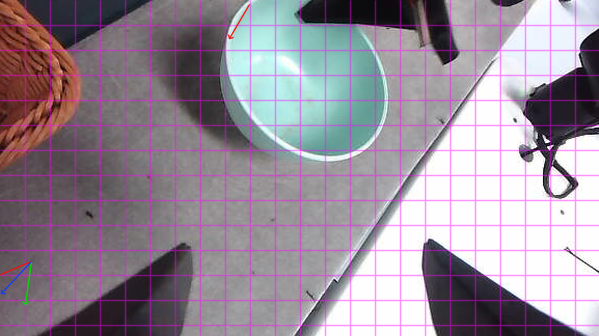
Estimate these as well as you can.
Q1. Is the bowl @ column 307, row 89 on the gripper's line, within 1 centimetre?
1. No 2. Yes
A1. 1

